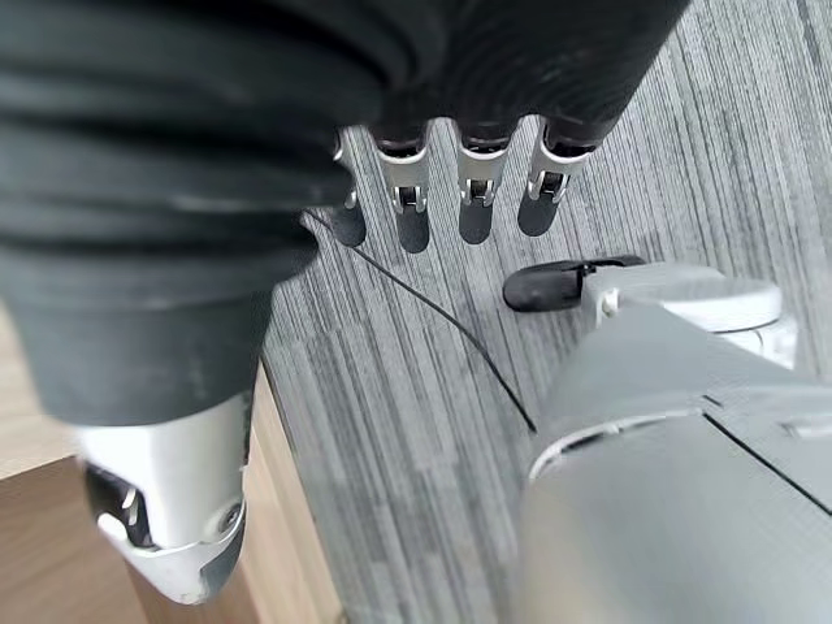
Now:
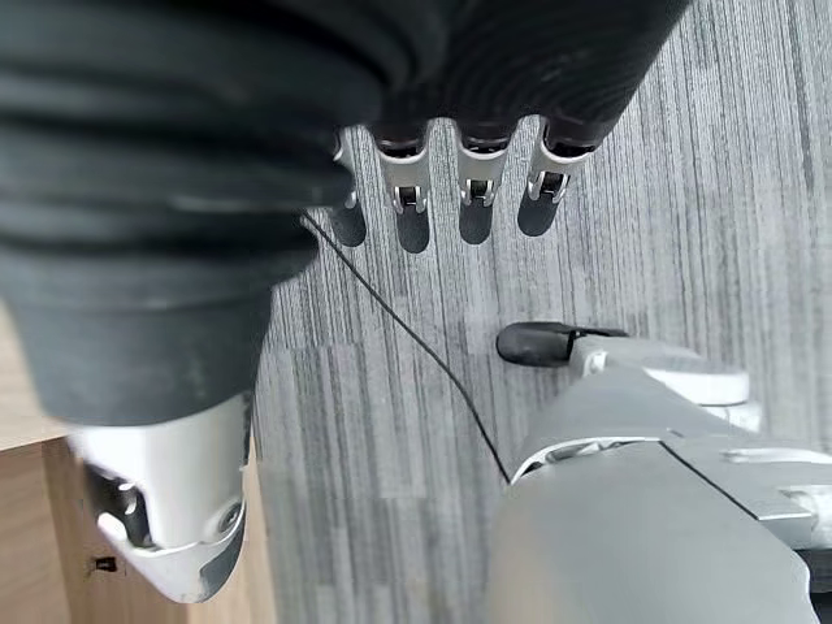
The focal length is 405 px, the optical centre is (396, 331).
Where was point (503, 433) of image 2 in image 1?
[527, 386]
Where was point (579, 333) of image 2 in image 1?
[587, 267]
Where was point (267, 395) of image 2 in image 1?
[287, 388]
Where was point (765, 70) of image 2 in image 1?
out of view
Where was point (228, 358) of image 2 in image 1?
on the gripper
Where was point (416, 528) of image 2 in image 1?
[456, 493]
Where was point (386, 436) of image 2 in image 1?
[410, 407]
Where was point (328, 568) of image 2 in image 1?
[377, 545]
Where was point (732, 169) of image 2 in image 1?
[726, 58]
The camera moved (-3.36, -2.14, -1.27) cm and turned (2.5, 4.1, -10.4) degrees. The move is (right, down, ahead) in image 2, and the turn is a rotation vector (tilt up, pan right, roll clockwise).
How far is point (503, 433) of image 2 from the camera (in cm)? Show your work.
In image 1: (527, 386)
Lens distortion: small
Corrected for the turn = (527, 386) rotated by (-2.5, -4.1, 10.4) degrees = (483, 423)
Parallax in x = 483 − 503 = -20 px
Pixels from centre = 483 − 396 = 87 px
Depth = (focal length × move right − pixels from centre × move ahead) ÷ parallax = (405 × (-3.36) − 87 × (-1.27)) ÷ (-20) = (-1360.8 − (-110.49)) ÷ (-20) = -1250.31 ÷ (-20) = 62.5 cm
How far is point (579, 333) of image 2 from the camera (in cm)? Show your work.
In image 1: (587, 267)
Lens distortion: small
Corrected for the turn = (587, 267) rotated by (-2.5, -4.1, 10.4) degrees = (559, 318)
Parallax in x = 559 − 579 = -20 px
Pixels from centre = 559 − 396 = 163 px
Depth = (focal length × move right − pixels from centre × move ahead) ÷ parallax = (405 × (-3.36) − 163 × (-1.27)) ÷ (-20) = (-1360.8 − (-207.01)) ÷ (-20) = -1153.79 ÷ (-20) = 57.7 cm
